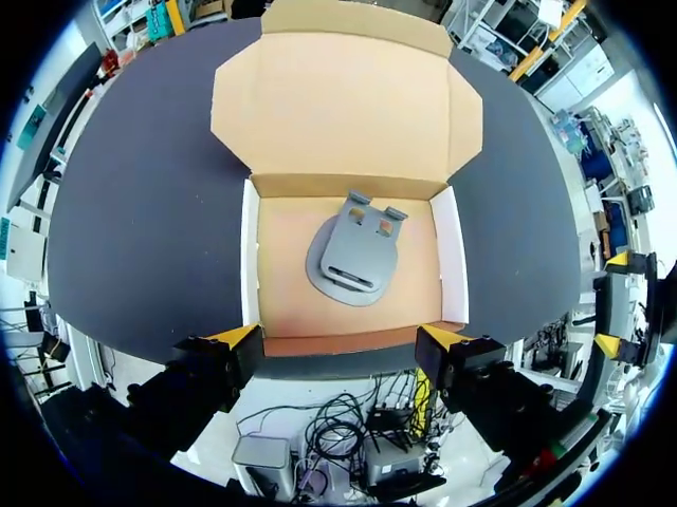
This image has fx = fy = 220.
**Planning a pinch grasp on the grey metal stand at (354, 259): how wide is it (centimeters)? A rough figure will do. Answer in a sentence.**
Side to side, the width of the grey metal stand at (354, 259) is about 8 cm.

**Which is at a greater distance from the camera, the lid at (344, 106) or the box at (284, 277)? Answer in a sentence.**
Seen from the camera, of the lid at (344, 106) and the box at (284, 277) the further one is the box.

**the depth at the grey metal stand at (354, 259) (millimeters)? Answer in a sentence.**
Measured from the camera, the grey metal stand at (354, 259) is 190 mm away.

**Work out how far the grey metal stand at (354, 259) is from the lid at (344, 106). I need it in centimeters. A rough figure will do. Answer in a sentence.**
Going straight from the grey metal stand at (354, 259) to the lid at (344, 106) covers 13 cm.

